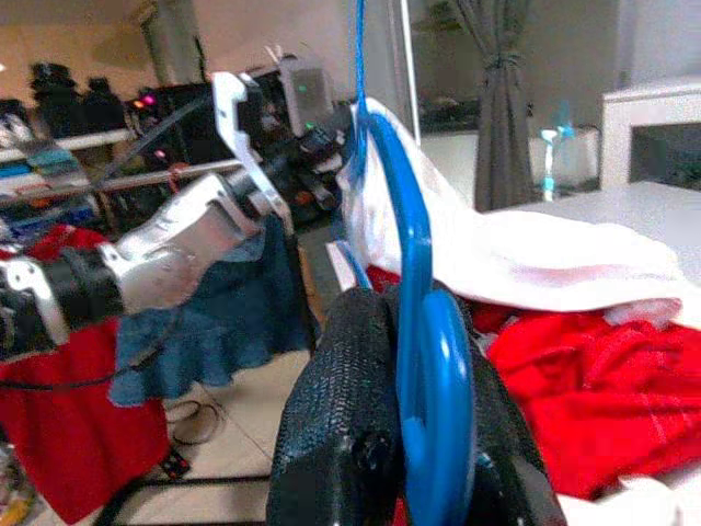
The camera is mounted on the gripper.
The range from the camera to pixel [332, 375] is 0.063 m.
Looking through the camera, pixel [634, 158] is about 1.067 m away.
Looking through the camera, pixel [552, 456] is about 0.264 m away.
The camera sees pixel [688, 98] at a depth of 0.941 m.
